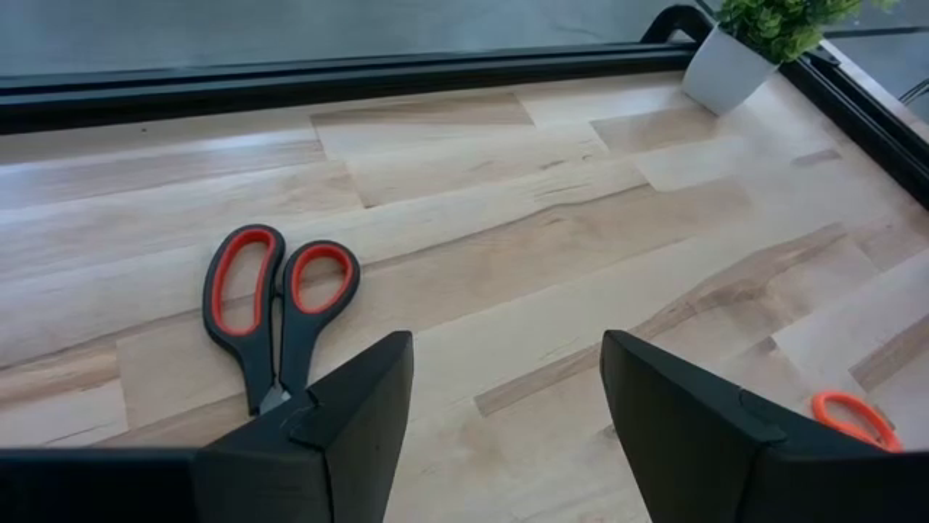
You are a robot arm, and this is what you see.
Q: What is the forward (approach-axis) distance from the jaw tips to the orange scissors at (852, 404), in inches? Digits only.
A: 6.6
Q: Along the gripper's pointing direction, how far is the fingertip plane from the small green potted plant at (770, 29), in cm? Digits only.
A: 34.7
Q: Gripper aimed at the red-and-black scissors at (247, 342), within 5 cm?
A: nope
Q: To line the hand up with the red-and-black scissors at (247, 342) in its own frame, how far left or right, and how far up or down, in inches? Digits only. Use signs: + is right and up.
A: -4.5, -2.1
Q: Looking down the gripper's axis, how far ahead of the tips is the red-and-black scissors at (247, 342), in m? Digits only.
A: 0.099
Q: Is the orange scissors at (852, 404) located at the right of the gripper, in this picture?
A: yep
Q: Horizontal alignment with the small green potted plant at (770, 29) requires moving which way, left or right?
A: right
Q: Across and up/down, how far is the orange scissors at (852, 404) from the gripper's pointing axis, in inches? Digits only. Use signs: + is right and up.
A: 9.8, -5.5
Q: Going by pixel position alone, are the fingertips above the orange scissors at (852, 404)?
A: yep
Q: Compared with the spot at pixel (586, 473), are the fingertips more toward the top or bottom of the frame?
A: top
